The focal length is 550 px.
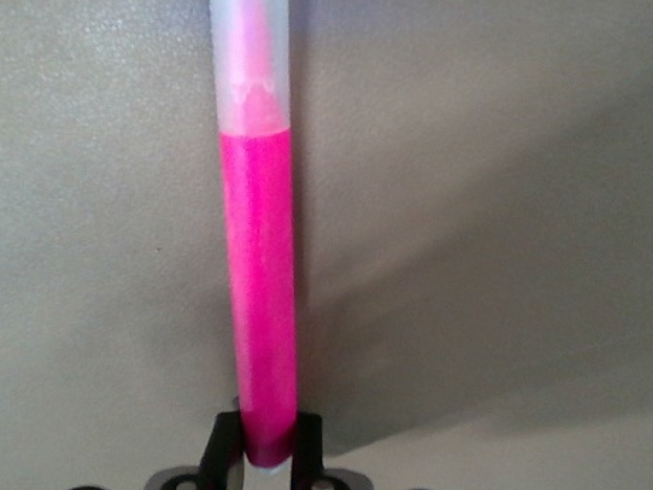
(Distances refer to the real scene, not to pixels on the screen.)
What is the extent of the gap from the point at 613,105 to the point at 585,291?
0.148 feet

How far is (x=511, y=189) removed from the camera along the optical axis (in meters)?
0.126

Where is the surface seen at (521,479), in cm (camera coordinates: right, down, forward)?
(5.8, 7.0, 16.5)

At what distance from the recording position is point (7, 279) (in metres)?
0.149

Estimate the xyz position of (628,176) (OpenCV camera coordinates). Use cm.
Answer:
(6.6, -1.5, 12.2)

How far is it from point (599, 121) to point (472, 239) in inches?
1.45

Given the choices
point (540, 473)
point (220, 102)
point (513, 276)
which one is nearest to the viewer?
point (220, 102)

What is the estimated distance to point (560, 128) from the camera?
119 mm

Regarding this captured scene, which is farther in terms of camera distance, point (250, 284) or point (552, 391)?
point (552, 391)

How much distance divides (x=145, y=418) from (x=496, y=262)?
0.114 m

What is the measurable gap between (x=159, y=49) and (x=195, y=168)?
2.7 centimetres

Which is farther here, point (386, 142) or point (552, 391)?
point (552, 391)

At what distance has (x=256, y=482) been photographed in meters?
0.175

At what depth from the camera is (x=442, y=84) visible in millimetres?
117

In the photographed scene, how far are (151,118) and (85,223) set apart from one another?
0.114ft

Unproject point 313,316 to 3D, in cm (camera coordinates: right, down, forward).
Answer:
(-0.4, 1.9, 14.5)

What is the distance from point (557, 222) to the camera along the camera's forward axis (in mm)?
128

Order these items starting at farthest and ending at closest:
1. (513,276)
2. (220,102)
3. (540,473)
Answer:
(540,473) → (513,276) → (220,102)

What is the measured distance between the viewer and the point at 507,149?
0.122 metres

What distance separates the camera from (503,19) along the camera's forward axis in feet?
0.361

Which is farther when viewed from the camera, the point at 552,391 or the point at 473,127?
the point at 552,391

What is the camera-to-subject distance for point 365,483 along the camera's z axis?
12.7 centimetres

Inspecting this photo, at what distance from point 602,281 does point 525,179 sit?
33mm
